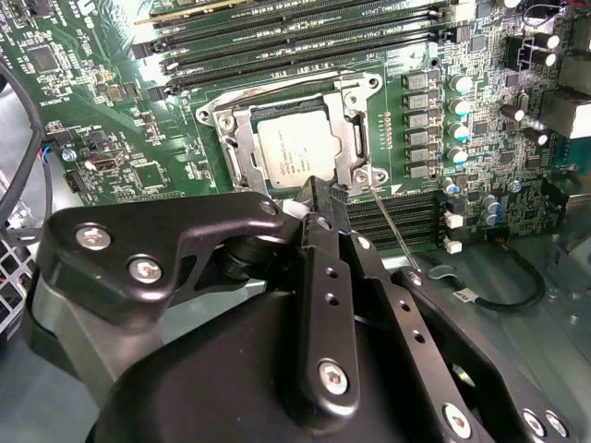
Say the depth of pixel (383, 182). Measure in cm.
22.5
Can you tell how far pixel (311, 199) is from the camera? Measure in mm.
143
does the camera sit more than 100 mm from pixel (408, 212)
yes
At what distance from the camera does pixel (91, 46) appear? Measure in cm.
18.6
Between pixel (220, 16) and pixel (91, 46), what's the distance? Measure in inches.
2.8
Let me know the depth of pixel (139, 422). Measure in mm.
50
